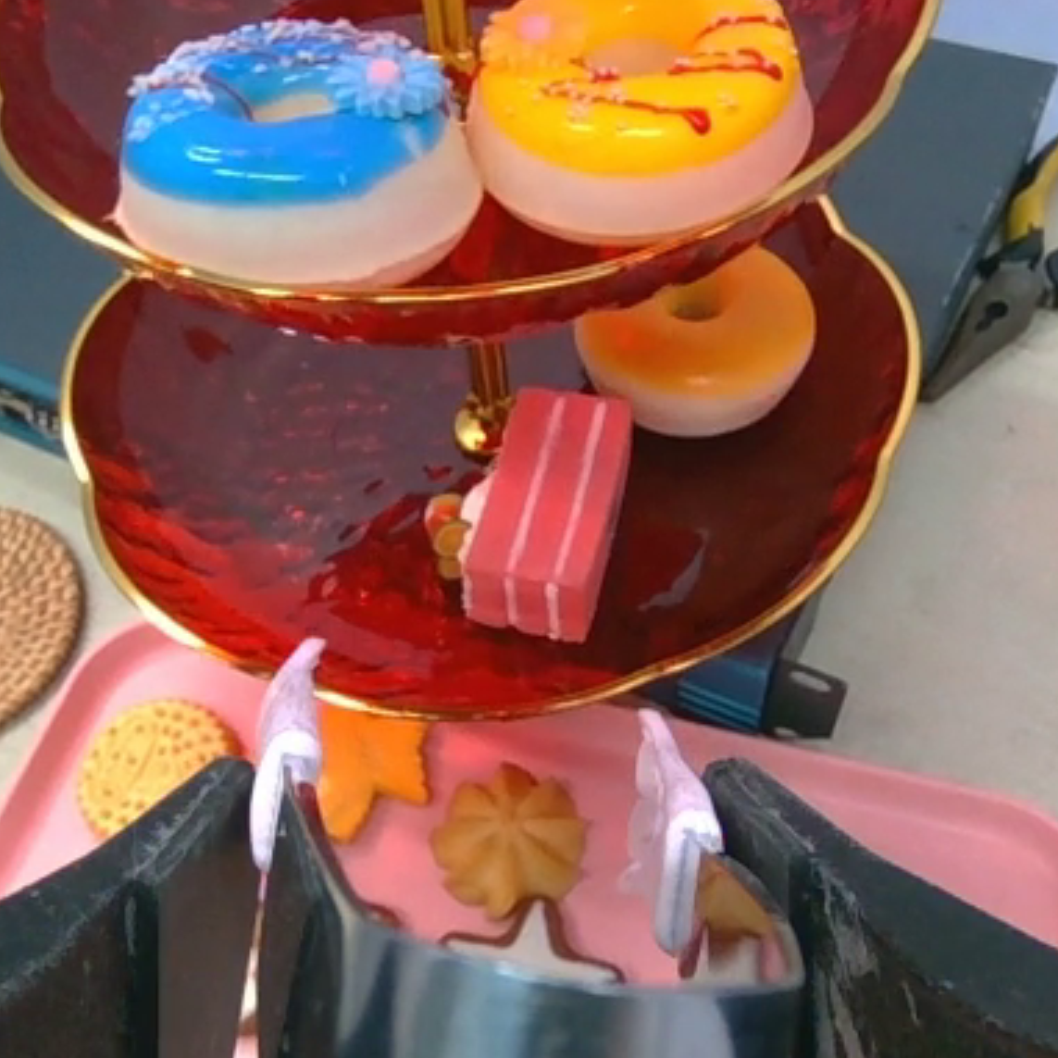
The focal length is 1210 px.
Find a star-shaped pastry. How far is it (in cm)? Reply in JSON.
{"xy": [362, 748], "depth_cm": 35.0}
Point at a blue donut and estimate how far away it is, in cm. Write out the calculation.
Pixel: (206, 154)
Endpoints: (129, 113), (448, 113)
Span in pixels = 448 - 129 = 319 px
Real span ≈ 5.9 cm
Distance from the camera = focal length * real span / span in pixels = 1210 * 5.9 / 319 = 22.4 cm
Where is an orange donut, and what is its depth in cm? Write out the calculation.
Pixel: (695, 354)
Endpoints: (610, 393), (813, 311)
Span in pixels = sqrt((813 - 610)^2 + (393 - 311)^2) = 219 px
Real span ≈ 6.0 cm
Distance from the camera = focal length * real span / span in pixels = 1210 * 6.0 / 219 = 33.2 cm
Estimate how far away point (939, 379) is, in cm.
41.2
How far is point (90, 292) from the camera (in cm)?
42.1
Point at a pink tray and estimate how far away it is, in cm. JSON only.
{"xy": [984, 845], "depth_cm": 33.0}
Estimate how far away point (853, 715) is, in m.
0.358
